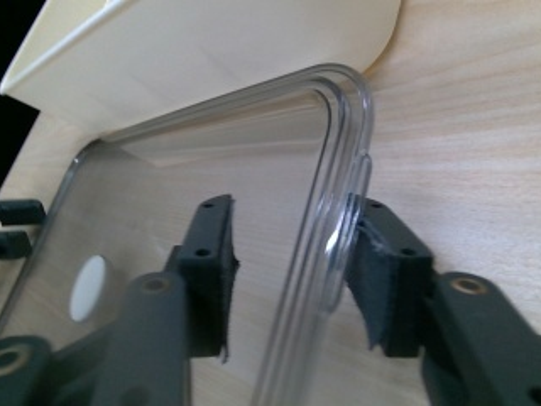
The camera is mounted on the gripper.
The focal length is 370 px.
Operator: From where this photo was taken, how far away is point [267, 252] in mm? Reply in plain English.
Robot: It's about 134 millimetres away.
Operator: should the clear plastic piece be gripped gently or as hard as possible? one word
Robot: gently
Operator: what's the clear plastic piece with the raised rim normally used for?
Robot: covering a container
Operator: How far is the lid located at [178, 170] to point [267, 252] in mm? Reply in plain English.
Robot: Straight line: 98 millimetres.
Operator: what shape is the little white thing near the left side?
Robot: it's a flat oval or round shape.
